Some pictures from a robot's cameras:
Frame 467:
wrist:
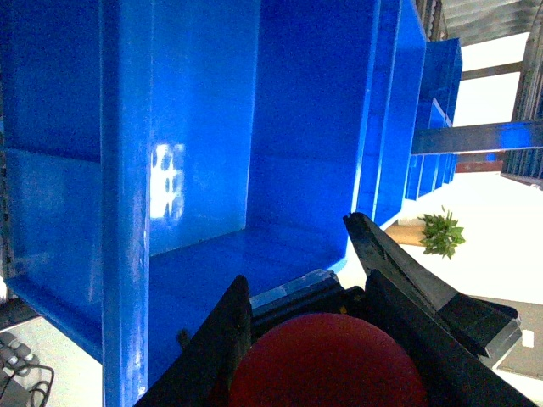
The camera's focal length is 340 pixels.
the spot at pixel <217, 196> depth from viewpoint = 45 centimeters.
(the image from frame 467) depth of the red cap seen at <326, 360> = 6 centimeters.
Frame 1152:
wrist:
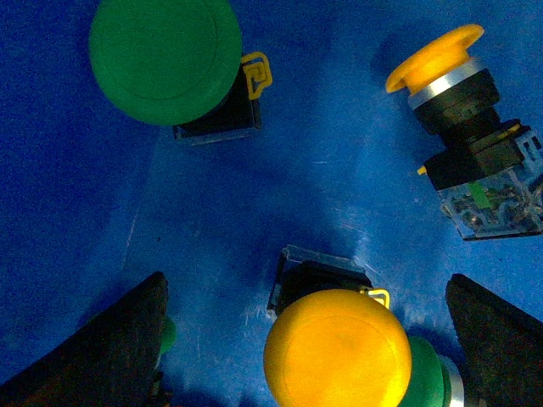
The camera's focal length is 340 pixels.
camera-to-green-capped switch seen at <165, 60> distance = 9 centimeters.
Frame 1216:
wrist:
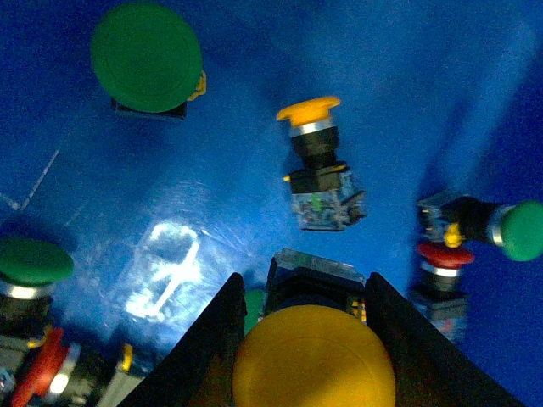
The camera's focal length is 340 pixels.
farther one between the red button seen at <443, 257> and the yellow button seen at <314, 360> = The red button.
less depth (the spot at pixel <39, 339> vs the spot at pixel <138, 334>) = The spot at pixel <39, 339>.
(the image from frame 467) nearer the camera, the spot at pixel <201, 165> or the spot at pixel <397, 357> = The spot at pixel <397, 357>.
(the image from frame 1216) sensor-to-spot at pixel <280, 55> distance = 21 centimeters.
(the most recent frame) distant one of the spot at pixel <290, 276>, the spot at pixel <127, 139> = The spot at pixel <127, 139>.
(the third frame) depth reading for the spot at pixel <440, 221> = 24 centimeters.
